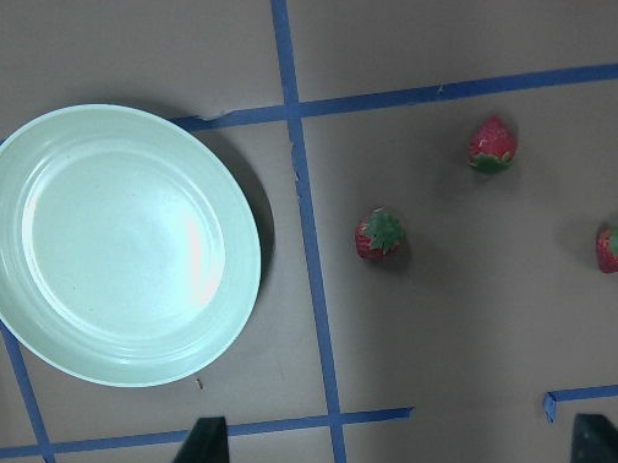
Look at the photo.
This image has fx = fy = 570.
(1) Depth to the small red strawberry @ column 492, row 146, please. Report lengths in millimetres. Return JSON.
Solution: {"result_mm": 362}
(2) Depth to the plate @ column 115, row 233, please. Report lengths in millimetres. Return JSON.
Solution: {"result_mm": 403}
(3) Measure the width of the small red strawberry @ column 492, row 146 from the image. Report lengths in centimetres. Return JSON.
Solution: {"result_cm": 3.0}
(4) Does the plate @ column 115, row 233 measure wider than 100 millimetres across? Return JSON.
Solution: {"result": true}
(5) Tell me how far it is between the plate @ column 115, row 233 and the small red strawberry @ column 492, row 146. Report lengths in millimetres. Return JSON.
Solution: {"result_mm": 264}
